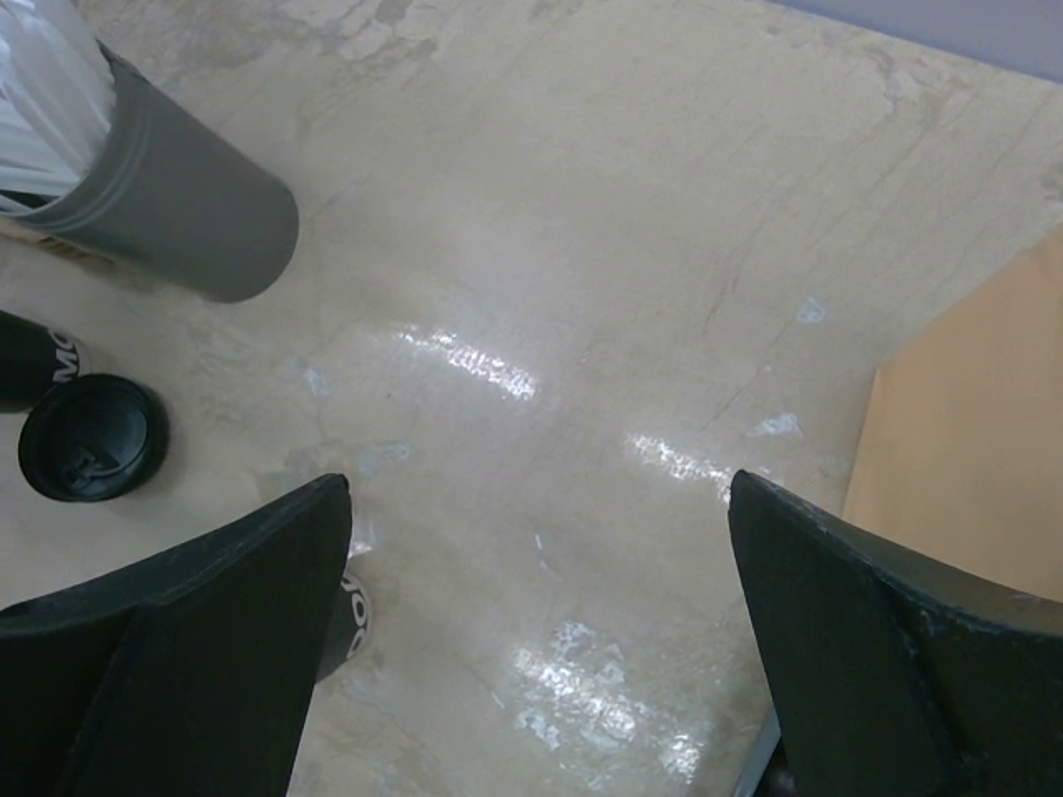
the black lid at pixel (x=93, y=440) range from camera = 471 millimetres
the black lid at pixel (x=93, y=440) - width = 99 millimetres
dist the black lid at pixel (x=93, y=440) to the brown paper bag at pixel (x=957, y=474) = 532 millimetres
